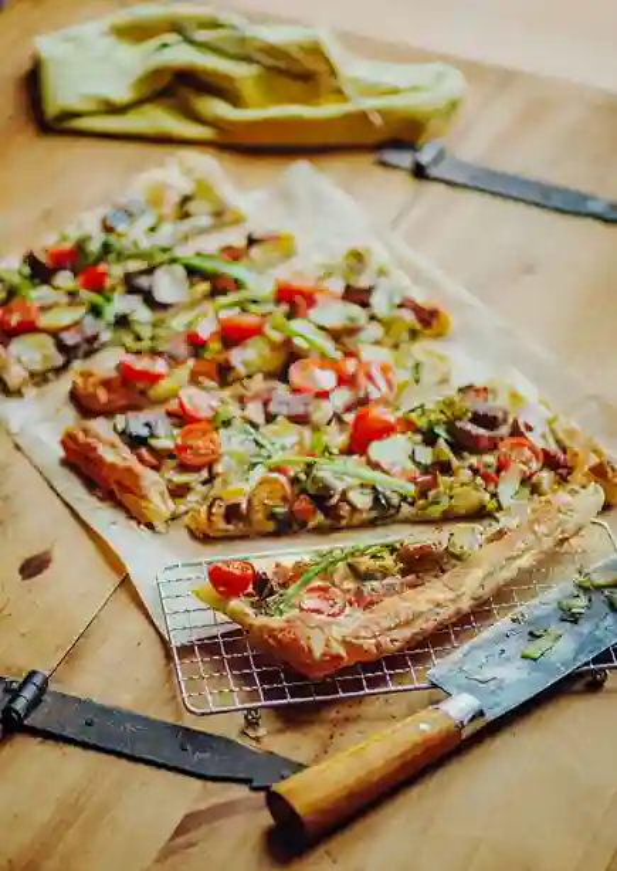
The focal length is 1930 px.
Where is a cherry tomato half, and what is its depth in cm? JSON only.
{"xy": [370, 427], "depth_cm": 105.4}
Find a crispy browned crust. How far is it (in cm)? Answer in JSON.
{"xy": [421, 602], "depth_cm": 94.8}
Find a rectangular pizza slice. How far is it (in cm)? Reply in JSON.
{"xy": [386, 586], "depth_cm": 96.3}
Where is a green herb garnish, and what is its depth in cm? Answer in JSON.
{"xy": [349, 471], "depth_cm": 102.6}
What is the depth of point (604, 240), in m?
1.226
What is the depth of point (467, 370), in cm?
111.2
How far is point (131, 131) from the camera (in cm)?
129.3
